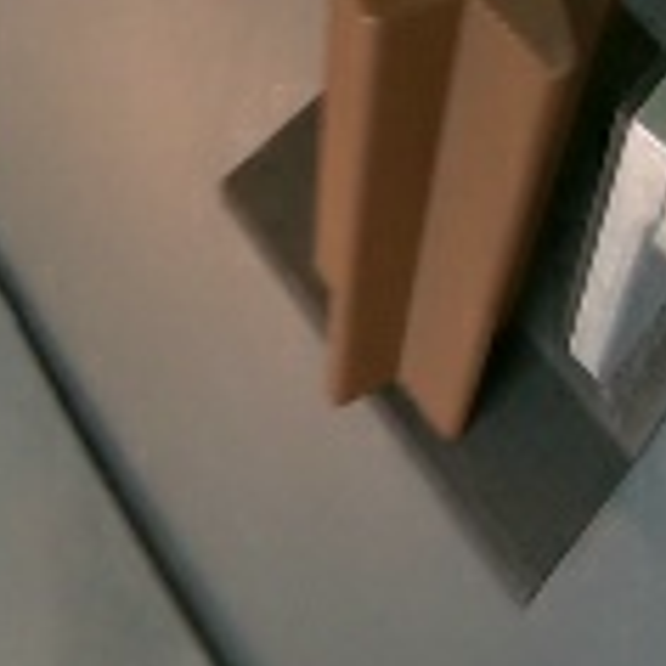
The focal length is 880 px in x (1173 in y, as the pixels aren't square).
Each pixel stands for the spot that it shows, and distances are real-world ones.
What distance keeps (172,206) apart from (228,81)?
43mm

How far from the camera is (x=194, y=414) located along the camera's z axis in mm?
320

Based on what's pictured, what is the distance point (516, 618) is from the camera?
0.255 meters

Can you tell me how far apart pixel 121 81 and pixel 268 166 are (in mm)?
98

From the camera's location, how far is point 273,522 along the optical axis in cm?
30.5

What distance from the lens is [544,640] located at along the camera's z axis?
0.250m

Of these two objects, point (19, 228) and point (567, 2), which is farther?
point (19, 228)

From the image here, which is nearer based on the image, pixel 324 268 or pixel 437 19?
pixel 437 19

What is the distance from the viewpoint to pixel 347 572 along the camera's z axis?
0.947 ft

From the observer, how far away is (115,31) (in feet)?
1.056

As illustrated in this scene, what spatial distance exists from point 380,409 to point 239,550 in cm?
10.4

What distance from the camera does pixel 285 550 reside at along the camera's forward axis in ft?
0.992

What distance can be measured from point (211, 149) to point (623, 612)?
6.73 inches

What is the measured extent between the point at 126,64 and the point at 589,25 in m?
0.207

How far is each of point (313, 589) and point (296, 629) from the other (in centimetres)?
1.4

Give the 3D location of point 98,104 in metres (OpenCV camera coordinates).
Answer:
(-0.088, -0.065, 0.332)

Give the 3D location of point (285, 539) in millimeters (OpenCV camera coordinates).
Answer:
(-16, 52, 302)

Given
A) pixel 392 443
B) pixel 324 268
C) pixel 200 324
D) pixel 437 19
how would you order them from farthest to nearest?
1. pixel 200 324
2. pixel 392 443
3. pixel 324 268
4. pixel 437 19

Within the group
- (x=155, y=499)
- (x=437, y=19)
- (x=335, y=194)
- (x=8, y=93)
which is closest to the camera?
(x=437, y=19)

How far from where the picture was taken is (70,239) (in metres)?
0.349

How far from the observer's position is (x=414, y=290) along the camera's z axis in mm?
199

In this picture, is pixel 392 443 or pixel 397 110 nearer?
pixel 397 110

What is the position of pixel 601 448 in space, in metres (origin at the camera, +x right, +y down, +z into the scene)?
(0.068, 0.022, 0.224)
